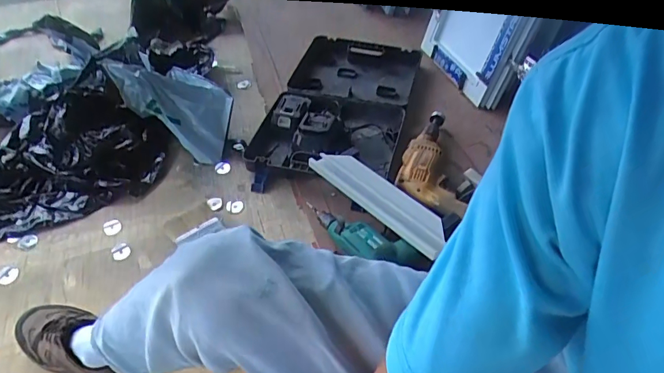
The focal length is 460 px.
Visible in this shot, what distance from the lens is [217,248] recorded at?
14.47 inches

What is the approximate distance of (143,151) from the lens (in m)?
1.025

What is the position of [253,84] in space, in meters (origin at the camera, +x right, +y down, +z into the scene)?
(-0.214, -0.280, 1.263)

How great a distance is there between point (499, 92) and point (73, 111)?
3.316 ft

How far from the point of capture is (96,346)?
0.580 m

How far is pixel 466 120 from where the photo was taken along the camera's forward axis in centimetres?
110.8

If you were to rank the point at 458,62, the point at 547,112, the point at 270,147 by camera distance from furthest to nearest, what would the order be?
the point at 458,62 → the point at 270,147 → the point at 547,112

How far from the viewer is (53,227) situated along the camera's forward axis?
36.06 inches

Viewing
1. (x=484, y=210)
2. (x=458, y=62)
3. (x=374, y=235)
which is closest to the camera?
(x=484, y=210)

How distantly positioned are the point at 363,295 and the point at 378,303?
0.046ft

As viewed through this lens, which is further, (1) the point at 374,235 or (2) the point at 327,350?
(1) the point at 374,235

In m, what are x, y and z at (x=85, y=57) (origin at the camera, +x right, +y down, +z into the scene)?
(-0.638, -0.333, 1.190)

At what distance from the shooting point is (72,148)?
0.992m

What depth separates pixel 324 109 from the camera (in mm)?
1103

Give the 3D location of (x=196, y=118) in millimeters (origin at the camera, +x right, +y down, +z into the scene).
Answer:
(-300, -150, 1019)

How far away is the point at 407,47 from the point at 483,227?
1.115 metres

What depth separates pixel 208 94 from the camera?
1058 millimetres

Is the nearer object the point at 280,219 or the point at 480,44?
the point at 280,219

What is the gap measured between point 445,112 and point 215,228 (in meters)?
0.600

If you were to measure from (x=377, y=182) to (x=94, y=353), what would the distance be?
0.551m

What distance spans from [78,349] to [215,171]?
487 millimetres

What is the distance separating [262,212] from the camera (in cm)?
95.8

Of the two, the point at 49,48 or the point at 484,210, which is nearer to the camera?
the point at 484,210
